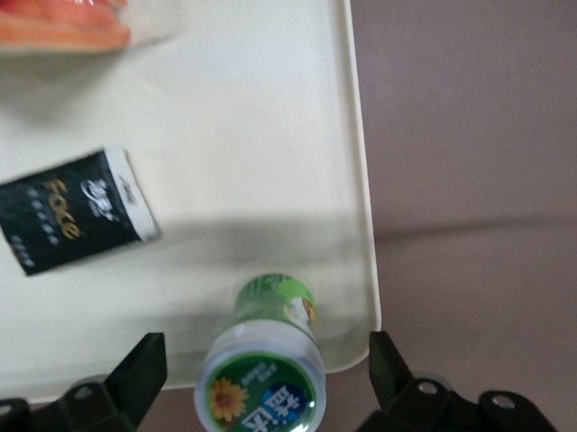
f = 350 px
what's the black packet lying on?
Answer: a white or cream tray
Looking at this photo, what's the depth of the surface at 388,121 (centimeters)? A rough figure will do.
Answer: approx. 20 centimetres
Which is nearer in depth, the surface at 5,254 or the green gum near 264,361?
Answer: the green gum near 264,361
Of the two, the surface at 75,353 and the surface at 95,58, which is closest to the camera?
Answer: the surface at 95,58
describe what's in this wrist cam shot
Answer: A green and white cylindrical container sits between two black gripper fingers at the edge of a pale tray, which also holds a black packet with a white end and, partly out of frame, something orange-red by clear plastic.
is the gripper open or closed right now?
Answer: It's open, with the two fingers spread apart.
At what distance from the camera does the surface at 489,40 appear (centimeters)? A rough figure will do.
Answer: approx. 19 centimetres
